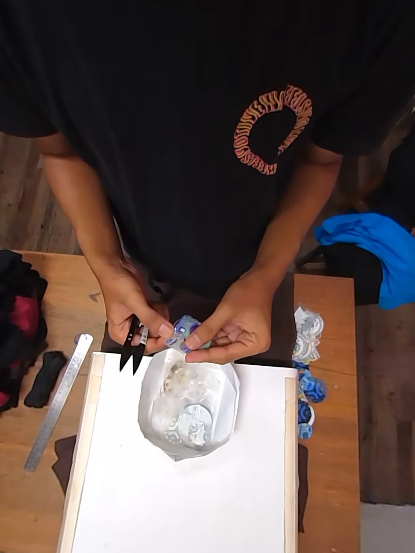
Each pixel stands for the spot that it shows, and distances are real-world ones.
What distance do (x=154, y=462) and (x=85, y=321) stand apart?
0.374m

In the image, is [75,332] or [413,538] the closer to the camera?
[75,332]

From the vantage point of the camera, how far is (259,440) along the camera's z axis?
0.471 metres

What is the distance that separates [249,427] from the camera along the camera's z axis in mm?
475

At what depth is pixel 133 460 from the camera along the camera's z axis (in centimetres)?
46.2

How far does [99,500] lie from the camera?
446mm

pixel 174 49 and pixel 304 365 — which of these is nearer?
pixel 174 49

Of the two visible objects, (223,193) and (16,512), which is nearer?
(223,193)

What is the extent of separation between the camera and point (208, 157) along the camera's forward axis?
1.454 ft

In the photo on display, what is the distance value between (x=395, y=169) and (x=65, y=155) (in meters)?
1.731

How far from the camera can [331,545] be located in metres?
0.580

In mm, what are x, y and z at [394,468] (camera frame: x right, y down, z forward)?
(967, 994, 1338)

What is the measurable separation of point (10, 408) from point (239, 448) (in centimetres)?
55.7

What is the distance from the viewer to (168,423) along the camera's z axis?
45.8 centimetres

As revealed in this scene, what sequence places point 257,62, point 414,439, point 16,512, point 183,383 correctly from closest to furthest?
1. point 257,62
2. point 183,383
3. point 16,512
4. point 414,439

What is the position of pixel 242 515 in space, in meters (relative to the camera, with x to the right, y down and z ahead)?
(0.060, 0.414, 0.446)

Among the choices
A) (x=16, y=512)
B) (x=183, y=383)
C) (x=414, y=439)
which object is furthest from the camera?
(x=414, y=439)

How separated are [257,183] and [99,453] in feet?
1.781

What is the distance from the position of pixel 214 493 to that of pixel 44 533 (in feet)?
1.496

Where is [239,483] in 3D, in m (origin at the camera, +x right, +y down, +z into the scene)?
(0.057, 0.367, 0.457)

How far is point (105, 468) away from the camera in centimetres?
45.5

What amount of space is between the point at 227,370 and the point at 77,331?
42.1 cm

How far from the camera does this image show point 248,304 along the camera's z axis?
0.306 meters
